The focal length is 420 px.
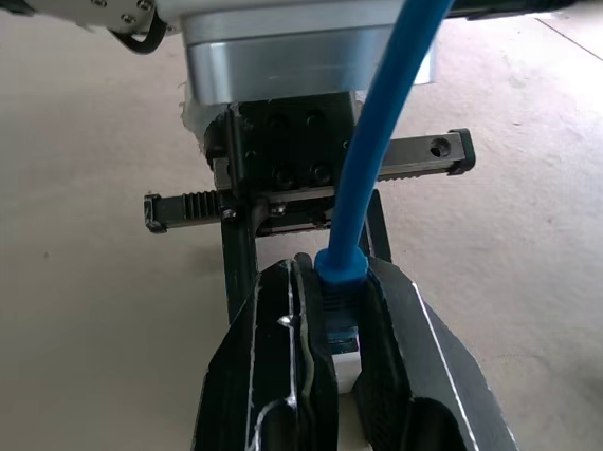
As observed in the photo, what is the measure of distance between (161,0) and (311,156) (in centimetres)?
5.8

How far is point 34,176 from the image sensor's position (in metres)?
0.19

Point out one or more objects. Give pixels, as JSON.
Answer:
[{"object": "cable", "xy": [364, 152]}]

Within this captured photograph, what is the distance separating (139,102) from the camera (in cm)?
22.1

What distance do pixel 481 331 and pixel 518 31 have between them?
215 mm

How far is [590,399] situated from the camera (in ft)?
0.43

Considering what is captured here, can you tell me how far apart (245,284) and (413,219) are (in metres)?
0.08

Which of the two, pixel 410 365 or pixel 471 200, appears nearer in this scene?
pixel 410 365

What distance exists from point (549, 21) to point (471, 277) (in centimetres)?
19.4

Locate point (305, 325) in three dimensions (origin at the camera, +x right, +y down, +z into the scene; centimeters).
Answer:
(0.1, 1.6, 6.8)

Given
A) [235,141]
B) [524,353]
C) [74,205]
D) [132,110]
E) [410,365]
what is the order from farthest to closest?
1. [132,110]
2. [74,205]
3. [524,353]
4. [235,141]
5. [410,365]

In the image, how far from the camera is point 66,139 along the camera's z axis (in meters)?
0.20

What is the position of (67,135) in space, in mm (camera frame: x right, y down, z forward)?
(-119, -46, 206)

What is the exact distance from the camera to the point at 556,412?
129 millimetres

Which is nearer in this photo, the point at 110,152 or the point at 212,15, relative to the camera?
the point at 212,15

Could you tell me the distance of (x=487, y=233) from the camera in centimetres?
17.1

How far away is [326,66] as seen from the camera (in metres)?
0.08

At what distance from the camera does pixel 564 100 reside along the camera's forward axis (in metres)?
0.23
